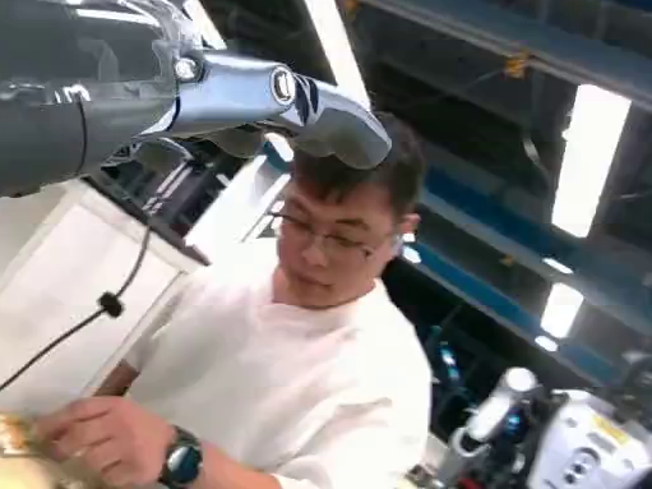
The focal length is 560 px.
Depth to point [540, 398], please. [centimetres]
About 197.7 cm.

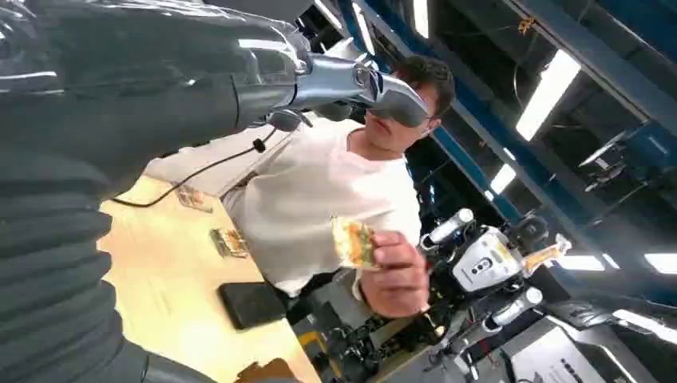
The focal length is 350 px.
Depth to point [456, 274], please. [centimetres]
About 196.4 cm.

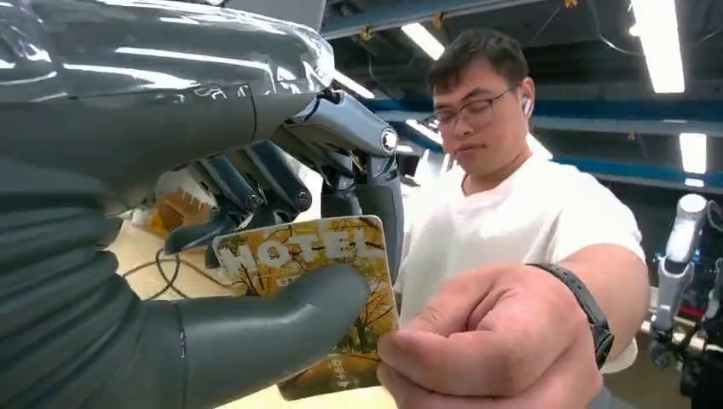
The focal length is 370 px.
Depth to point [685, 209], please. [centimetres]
About 154.1 cm.

